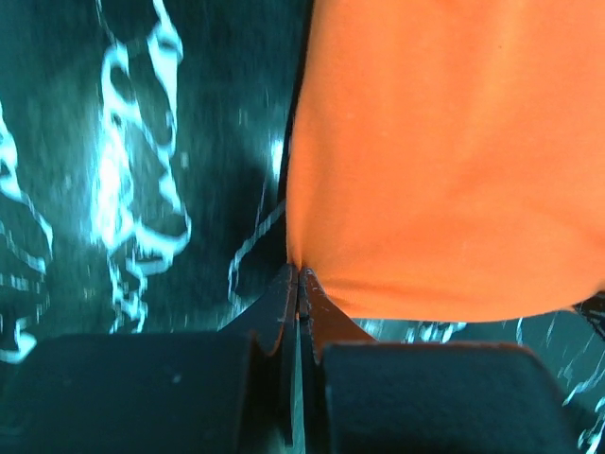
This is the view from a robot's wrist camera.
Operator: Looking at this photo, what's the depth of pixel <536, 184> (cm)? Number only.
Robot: 15.8
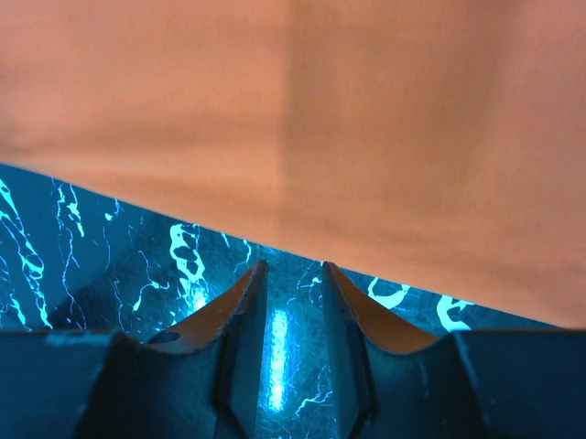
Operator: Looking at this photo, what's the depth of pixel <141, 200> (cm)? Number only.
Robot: 22.9
